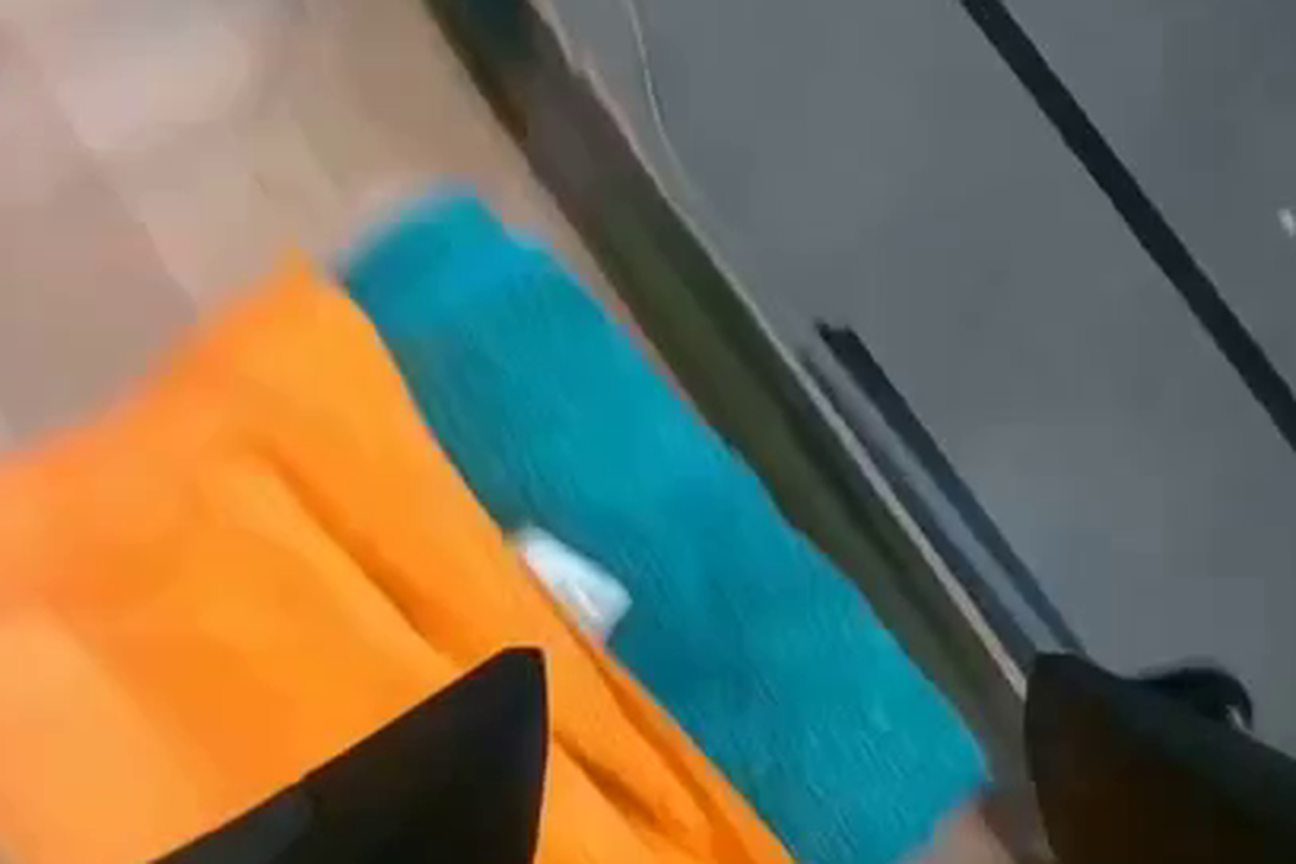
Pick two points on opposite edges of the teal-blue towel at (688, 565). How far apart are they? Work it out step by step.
Real span: about 15.1 cm
Edges: (388, 225), (930, 840)
Apparent span = sqrt((930 - 388)^2 + (840 - 225)^2) = 820 px
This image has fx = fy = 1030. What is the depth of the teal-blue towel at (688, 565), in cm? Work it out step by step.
Distance from the camera = focal length * real span / apparent span = 1030 * 15.1 / 820 = 19.0 cm
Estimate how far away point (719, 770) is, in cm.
17.8
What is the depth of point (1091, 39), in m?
1.270
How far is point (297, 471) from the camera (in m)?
0.163
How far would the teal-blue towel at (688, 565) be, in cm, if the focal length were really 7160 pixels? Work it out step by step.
Distance from the camera = focal length * real span / apparent span = 7160 * 15.1 / 820 = 131.8 cm
